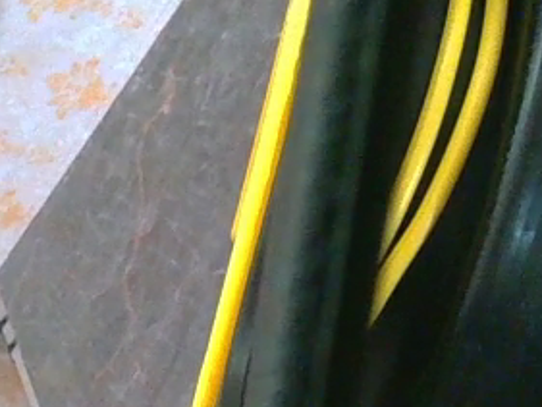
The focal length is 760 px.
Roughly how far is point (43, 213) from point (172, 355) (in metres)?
0.220

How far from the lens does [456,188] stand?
0.327 feet

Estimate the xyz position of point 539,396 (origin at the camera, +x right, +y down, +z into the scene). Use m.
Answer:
(0.035, 0.025, 0.100)

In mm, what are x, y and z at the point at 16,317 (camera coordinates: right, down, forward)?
(-237, 105, 687)

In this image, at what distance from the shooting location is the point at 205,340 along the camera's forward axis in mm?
522

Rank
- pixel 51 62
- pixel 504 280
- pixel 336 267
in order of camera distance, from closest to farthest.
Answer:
pixel 336 267 → pixel 504 280 → pixel 51 62

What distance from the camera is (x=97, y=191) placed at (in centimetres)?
63.2

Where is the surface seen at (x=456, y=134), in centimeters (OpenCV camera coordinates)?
(2.3, -0.8, 9.9)

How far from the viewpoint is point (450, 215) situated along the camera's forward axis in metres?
0.100

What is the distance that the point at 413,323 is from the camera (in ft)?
0.333

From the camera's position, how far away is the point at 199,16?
580 mm

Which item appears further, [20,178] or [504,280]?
[20,178]

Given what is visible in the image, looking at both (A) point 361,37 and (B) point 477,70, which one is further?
(B) point 477,70

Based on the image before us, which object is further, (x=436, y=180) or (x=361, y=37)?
(x=436, y=180)

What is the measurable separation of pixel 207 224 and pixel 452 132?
0.447 m

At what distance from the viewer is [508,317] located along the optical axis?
0.317 ft

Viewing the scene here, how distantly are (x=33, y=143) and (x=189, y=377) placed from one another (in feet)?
0.802

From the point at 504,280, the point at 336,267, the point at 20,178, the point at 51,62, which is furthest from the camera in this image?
the point at 20,178

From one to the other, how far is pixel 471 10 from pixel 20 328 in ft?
2.125

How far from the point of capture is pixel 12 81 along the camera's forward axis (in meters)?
0.579

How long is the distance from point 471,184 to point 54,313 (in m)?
0.594

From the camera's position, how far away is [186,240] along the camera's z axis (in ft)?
1.808
